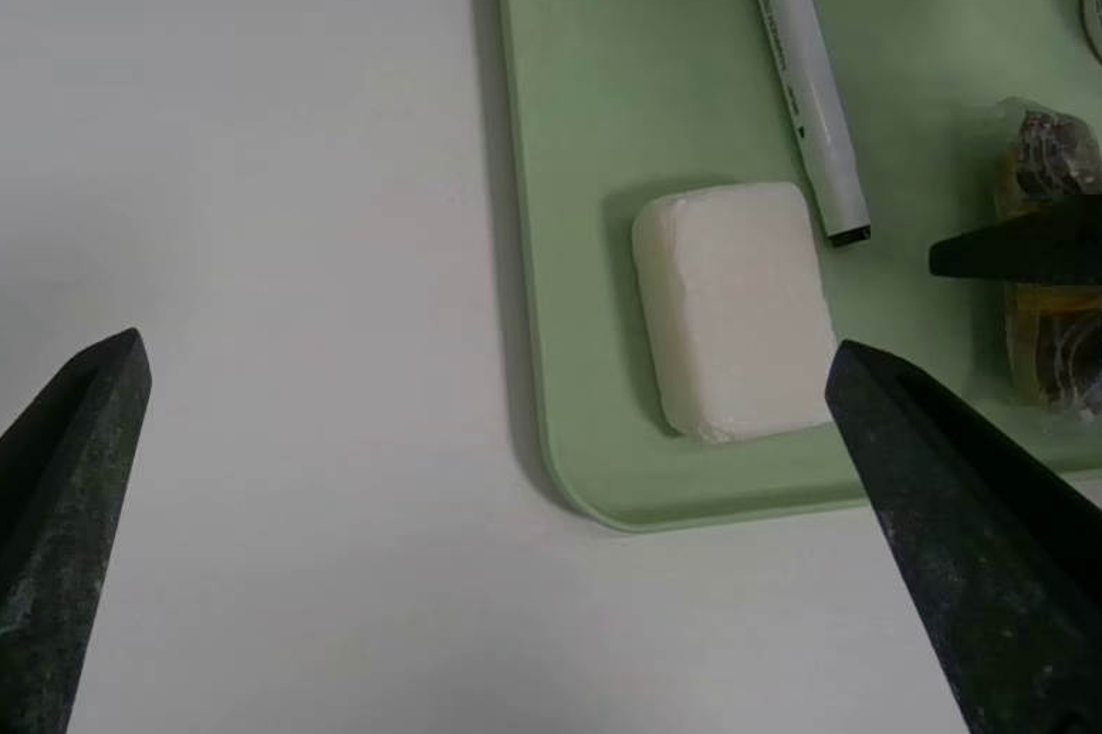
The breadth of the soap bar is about 6cm.
